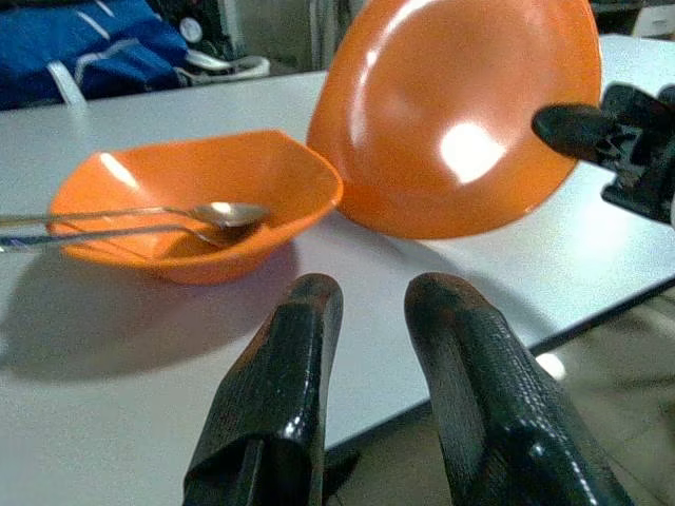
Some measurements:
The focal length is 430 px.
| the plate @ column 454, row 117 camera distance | 34 cm |
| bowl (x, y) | column 195, row 194 |
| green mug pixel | green mug not visible |
